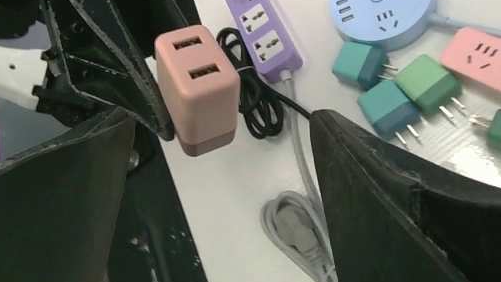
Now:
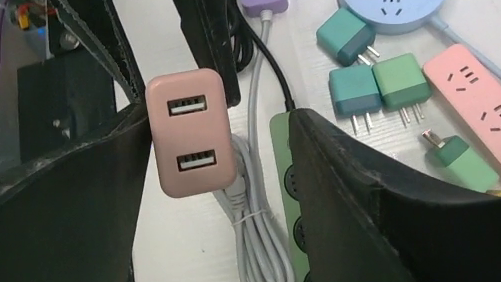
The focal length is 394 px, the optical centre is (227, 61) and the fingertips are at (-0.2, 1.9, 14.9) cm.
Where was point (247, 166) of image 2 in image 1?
[314, 219]
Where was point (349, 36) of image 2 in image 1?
[361, 62]
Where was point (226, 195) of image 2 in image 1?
[299, 252]
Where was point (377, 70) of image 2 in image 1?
[399, 81]
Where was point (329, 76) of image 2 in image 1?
[358, 104]
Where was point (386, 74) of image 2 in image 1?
[409, 81]
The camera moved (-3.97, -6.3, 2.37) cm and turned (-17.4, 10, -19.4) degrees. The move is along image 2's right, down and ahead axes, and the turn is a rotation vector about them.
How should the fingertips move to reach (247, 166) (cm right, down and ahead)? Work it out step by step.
In image 1: (314, 219)
Lens distortion: small
Without the rotation = (314, 219) rotated by (17.4, -10, 19.4) degrees = (208, 99)
Parallax in y = 99 - 166 = -67 px
Pixels from centre = 99 - 61 = 38 px
Depth = (focal length × move down - pixels from centre × move ahead) / parallax = (394 × (-6.3) - 38 × 2.37) / (-67) = (-2482.2 - 90.06) / (-67) = -2572.26 / (-67) = 38.4 cm
Right of the camera = (x - centre x) × depth / focal length = (247 - 227) × 38.4 / 394 = 1.9 cm
Down from the camera = (y - centre y) × depth / focal length = (166 - 61) × 38.4 / 394 = 10.2 cm
From the fingertips = (right, down, depth) - fingertips = (1.9, 10.2, 38.4) - (-0.2, 1.9, 14.9) = (2.1, 8.3, 23.5) cm
Would closing now pinch that exact spot? no
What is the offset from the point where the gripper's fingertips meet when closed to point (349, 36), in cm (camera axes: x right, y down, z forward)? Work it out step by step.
In image 1: (361, 62)
Lens distortion: small
Without the rotation = (361, 62) rotated by (17.4, -10, 19.4) degrees = (304, -23)
Parallax in y = -23 - 36 = -59 px
Pixels from centre = -23 - 61 = -84 px
Depth = (focal length × move down - pixels from centre × move ahead) / parallax = (394 × (-6.3) - (-84) × 2.37) / (-59) = (-2482.2 - (-199.08)) / (-59) = -2283.12 / (-59) = 38.7 cm
Right of the camera = (x - centre x) × depth / focal length = (349 - 227) × 38.7 / 394 = 12.0 cm
Down from the camera = (y - centre y) × depth / focal length = (36 - 61) × 38.7 / 394 = -2.5 cm
From the fingertips = (right, down, depth) - fingertips = (12.0, -2.5, 38.7) - (-0.2, 1.9, 14.9) = (12.2, -4.4, 23.8) cm
Would closing now pinch that exact spot? no
